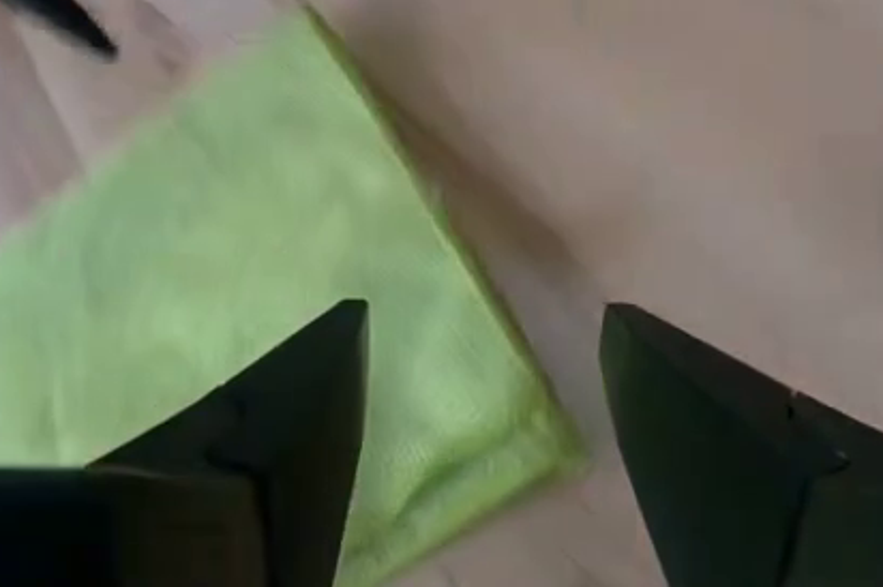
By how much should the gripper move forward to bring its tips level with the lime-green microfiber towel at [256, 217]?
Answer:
85 millimetres
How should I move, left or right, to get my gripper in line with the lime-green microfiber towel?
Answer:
Left
